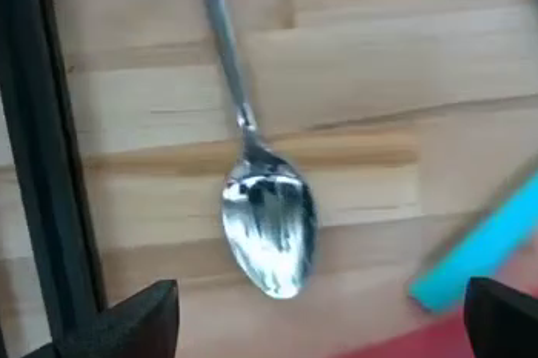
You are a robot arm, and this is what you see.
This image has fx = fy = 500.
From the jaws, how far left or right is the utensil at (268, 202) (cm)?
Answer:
1.5 cm to the left
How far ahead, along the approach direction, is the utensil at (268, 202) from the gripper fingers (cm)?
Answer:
10.3 cm
